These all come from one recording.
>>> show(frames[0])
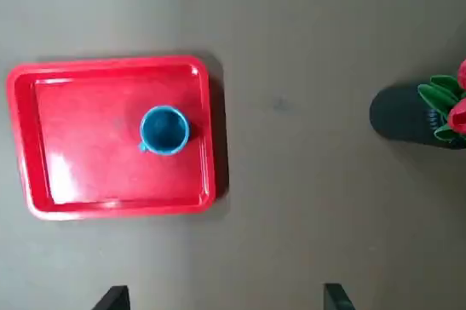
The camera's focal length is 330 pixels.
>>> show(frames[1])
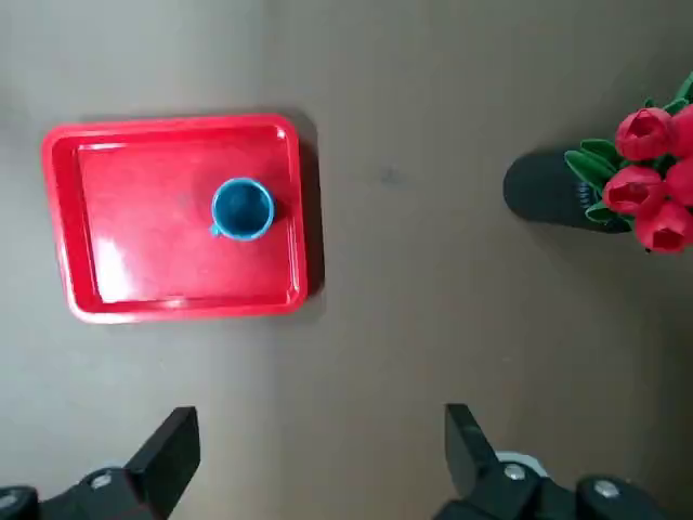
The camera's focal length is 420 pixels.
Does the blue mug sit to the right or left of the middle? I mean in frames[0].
left
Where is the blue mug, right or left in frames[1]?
left
